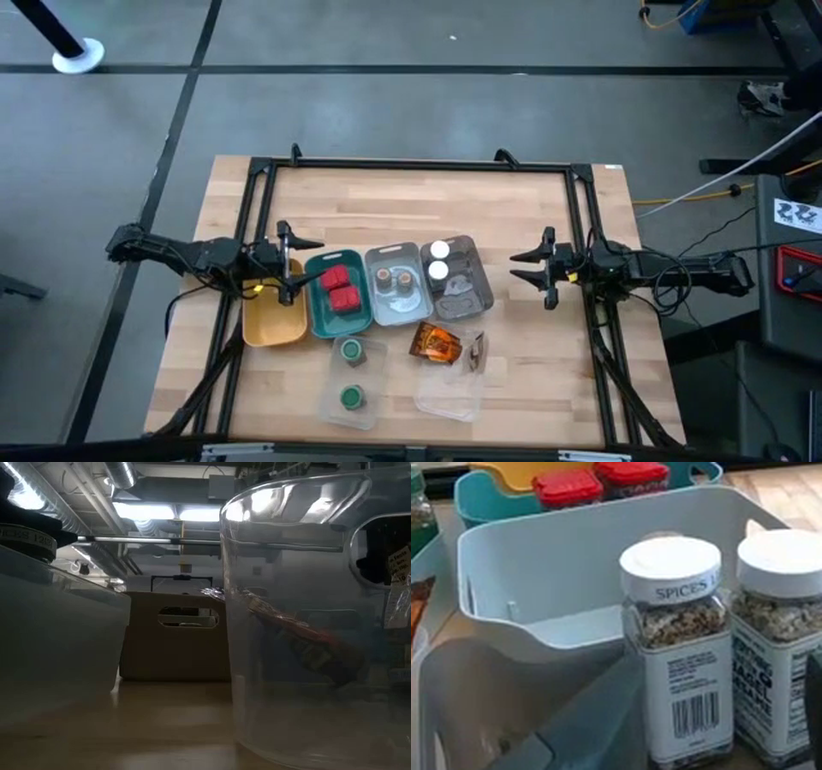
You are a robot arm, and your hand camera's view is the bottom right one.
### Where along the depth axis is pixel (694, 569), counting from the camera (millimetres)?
259

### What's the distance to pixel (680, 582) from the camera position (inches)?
10.0

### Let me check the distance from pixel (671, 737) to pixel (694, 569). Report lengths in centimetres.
8.5

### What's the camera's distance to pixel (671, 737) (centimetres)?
29.2

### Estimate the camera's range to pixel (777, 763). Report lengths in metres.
0.289

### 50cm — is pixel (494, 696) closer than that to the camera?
Yes.

